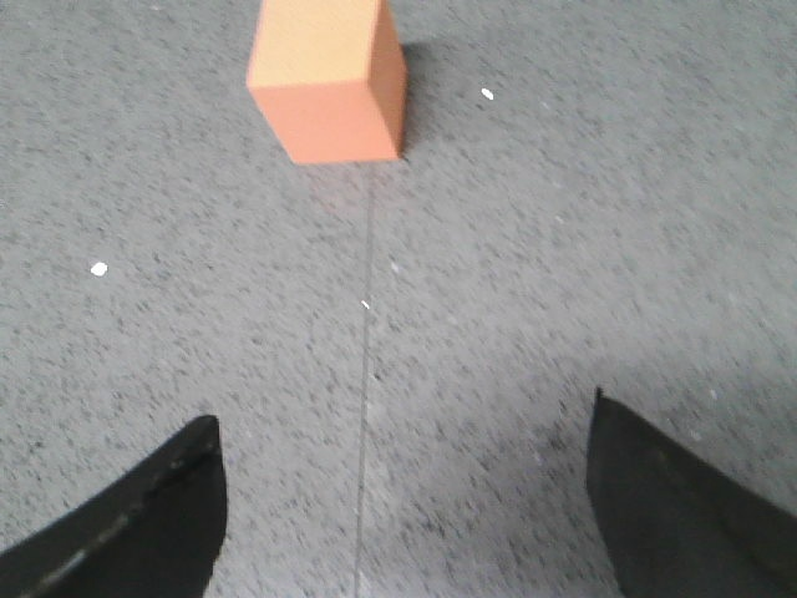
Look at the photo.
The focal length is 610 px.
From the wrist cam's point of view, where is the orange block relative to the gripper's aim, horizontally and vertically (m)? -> left by 0.035 / up by 0.065
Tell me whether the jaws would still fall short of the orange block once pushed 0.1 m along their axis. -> Yes
